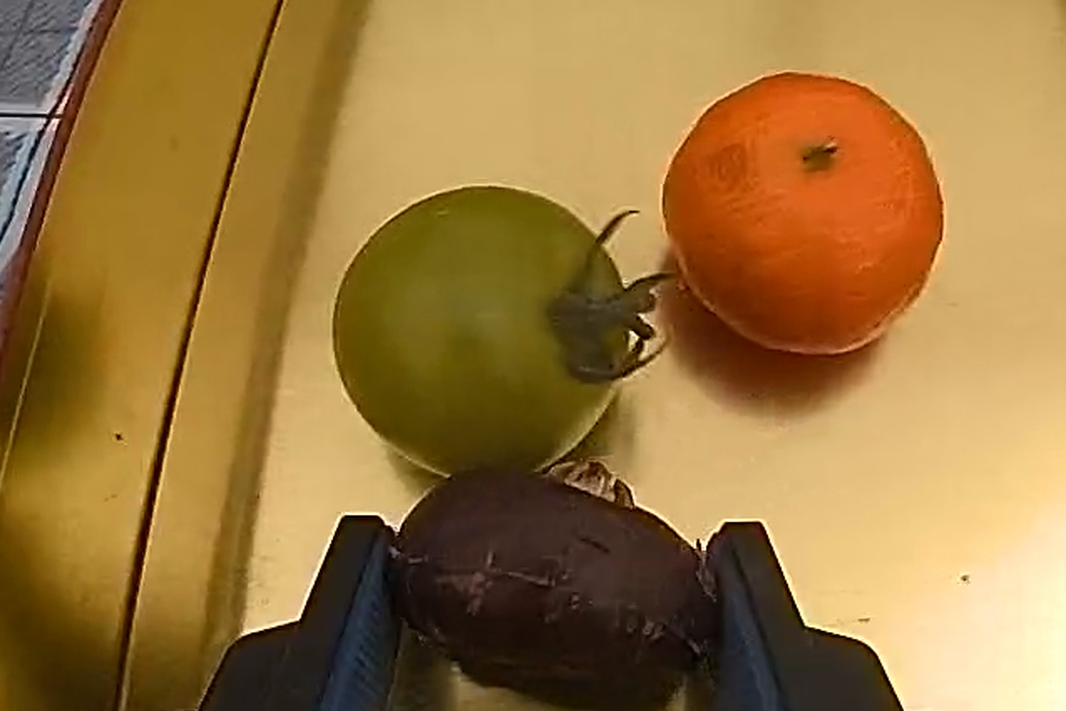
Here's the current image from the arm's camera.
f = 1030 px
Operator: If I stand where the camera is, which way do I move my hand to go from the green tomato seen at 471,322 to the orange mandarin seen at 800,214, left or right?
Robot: Right
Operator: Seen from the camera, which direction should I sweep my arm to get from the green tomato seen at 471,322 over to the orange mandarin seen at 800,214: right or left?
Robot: Right
